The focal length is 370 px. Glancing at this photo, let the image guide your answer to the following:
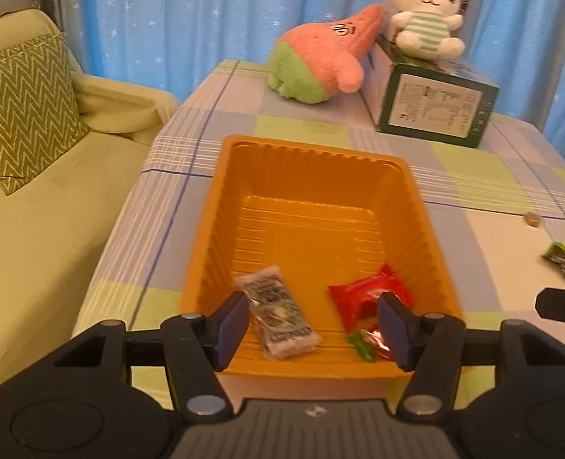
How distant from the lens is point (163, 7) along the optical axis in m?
0.98

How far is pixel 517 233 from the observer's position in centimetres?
45.0

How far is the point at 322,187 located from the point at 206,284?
8.26 inches

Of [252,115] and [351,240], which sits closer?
[351,240]

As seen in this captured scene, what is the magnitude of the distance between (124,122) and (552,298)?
1.19 meters

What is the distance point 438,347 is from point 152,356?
73 millimetres

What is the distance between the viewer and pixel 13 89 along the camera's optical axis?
0.78 metres

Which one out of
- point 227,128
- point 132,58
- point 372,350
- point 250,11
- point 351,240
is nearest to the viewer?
point 372,350

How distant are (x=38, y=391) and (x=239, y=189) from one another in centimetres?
37.1

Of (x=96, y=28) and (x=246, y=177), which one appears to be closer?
(x=246, y=177)

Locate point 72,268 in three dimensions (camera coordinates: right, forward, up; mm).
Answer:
(-482, 749, -95)

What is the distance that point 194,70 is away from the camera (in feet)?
3.57

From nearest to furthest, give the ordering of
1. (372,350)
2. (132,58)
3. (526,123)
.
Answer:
(372,350) → (526,123) → (132,58)

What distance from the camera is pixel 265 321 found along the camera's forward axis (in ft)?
0.97

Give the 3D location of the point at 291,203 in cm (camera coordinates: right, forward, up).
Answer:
(1.0, 43.9, 3.1)

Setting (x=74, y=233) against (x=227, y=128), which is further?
(x=74, y=233)

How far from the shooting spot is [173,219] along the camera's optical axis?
0.40 m

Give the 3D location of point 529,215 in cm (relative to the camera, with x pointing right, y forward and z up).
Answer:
(37.6, 47.5, 1.7)

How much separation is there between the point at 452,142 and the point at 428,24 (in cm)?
21.6

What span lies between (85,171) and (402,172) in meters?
0.90

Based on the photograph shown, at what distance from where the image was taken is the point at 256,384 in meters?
0.28

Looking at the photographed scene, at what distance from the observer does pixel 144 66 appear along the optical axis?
114.4cm

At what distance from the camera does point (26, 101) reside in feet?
2.73
